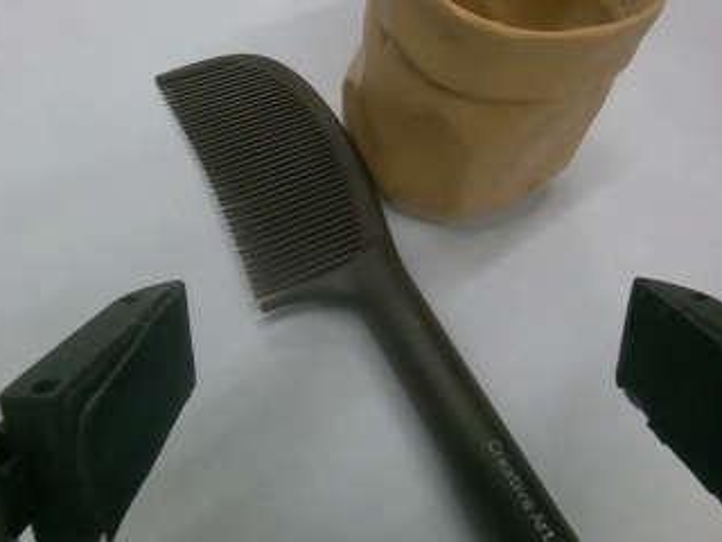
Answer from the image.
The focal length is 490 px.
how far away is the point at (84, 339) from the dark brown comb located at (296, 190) 10 cm
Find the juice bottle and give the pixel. not in frame
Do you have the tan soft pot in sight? yes
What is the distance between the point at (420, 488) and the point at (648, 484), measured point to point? 7 cm
